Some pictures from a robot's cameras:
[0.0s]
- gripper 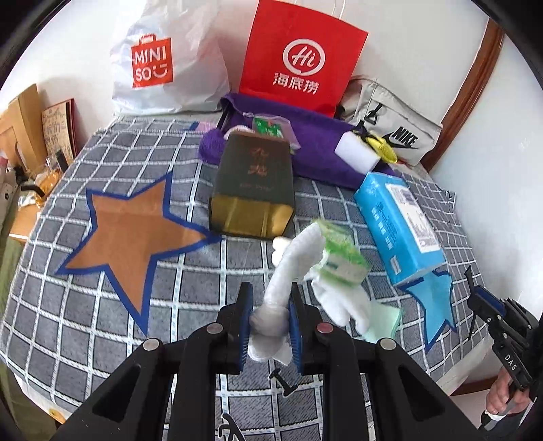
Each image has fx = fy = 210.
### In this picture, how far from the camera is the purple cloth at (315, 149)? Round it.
Looks like 0.36 meters.

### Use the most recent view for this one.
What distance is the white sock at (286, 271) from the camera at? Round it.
0.11 meters, roughly.

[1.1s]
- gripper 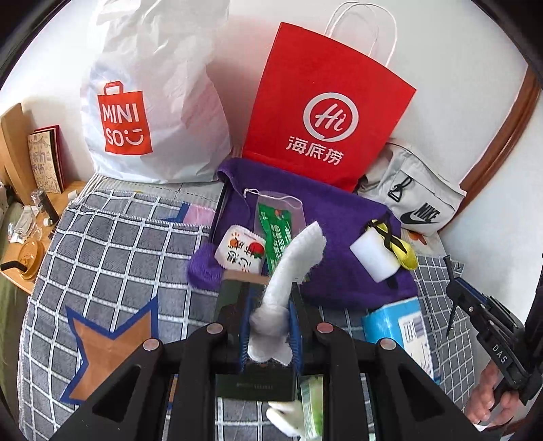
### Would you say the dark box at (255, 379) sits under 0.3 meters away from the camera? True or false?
True

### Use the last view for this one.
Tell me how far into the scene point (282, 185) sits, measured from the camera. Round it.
Estimated at 0.35 meters.

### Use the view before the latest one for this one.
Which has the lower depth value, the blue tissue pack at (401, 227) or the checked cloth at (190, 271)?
The checked cloth sits closer.

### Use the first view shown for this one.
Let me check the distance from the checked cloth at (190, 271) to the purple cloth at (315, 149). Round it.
My estimate is 0.30 meters.

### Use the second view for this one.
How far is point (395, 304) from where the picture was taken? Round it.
It's roughly 0.23 meters from the lens.

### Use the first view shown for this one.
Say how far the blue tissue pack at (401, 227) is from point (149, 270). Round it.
It comes to 0.29 meters.

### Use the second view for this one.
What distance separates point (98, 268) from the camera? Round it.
Roughly 0.20 meters.

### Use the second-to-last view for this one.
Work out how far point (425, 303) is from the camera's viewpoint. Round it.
Roughly 0.23 meters from the viewpoint.

